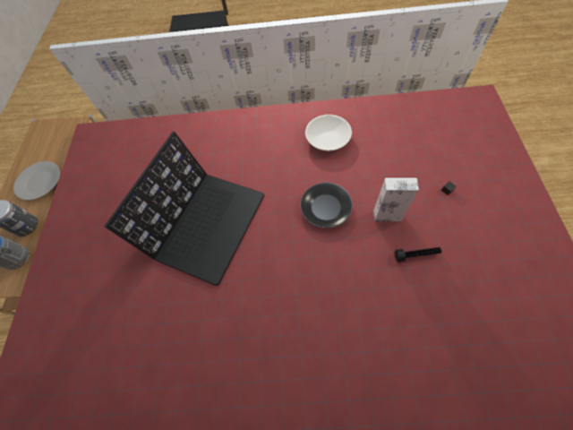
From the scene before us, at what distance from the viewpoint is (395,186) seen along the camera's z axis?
2.779 ft

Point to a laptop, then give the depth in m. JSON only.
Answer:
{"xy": [185, 214], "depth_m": 1.055}

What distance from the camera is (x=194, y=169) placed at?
3.492ft

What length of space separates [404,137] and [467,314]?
2.035ft

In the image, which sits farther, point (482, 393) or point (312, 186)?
point (312, 186)

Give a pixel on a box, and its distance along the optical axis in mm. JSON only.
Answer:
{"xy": [395, 199], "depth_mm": 885}

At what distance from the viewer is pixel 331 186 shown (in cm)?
105.8

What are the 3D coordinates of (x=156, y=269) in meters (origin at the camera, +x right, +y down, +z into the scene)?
(-0.400, 0.166, 0.987)

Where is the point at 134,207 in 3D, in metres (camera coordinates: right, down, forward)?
(-0.418, -0.021, 0.887)

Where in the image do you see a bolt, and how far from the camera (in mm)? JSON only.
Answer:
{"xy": [404, 254], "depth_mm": 914}

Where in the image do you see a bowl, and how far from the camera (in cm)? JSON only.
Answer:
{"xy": [328, 133], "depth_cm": 118.1}

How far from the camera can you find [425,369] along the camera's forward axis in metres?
0.81

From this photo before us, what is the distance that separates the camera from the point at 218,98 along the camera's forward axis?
4.744 feet

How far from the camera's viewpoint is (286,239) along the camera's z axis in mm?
1002

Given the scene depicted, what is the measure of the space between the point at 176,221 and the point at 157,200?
11.4 cm

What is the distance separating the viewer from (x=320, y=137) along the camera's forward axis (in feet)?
3.85

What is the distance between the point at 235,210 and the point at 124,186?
427 millimetres

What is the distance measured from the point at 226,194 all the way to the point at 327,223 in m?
0.35

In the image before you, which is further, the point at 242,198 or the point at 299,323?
the point at 242,198

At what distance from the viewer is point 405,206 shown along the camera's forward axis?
0.92 m

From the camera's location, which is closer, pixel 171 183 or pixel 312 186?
pixel 171 183
